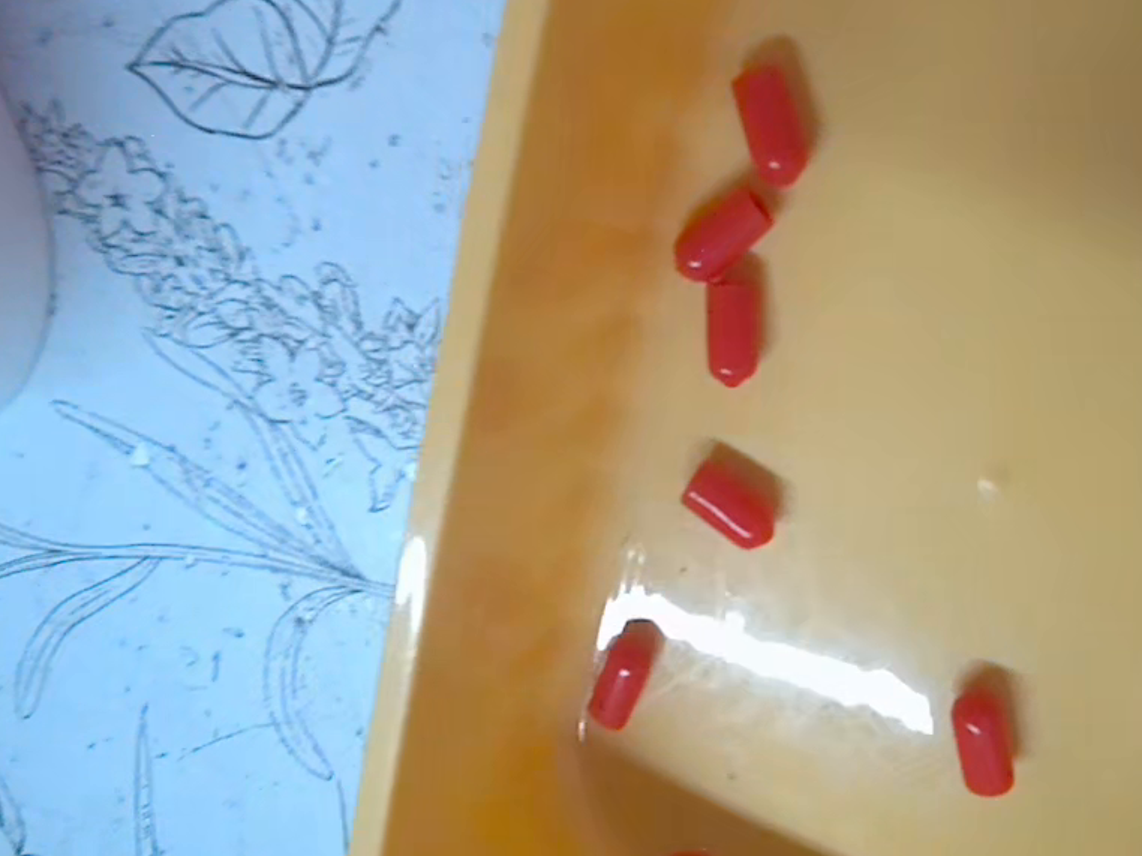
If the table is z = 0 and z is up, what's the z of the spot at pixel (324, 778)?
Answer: Its height is 0.000 metres.
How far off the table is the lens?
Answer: The camera is at 0.188 metres.
